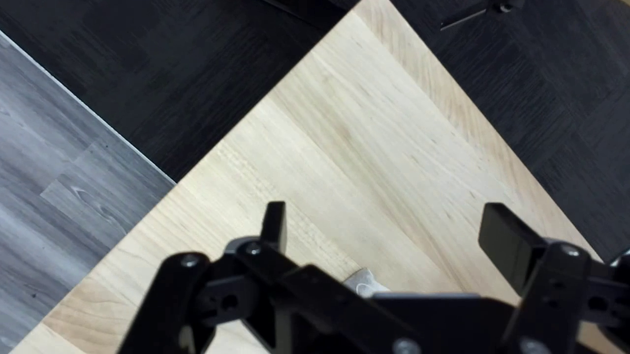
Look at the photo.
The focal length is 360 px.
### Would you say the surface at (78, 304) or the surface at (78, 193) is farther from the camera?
The surface at (78, 193).

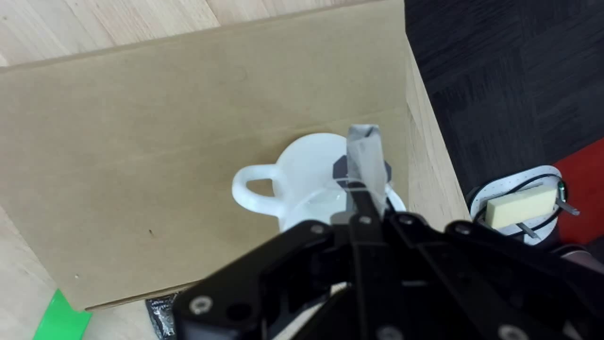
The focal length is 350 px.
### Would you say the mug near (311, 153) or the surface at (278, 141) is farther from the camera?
The surface at (278, 141).

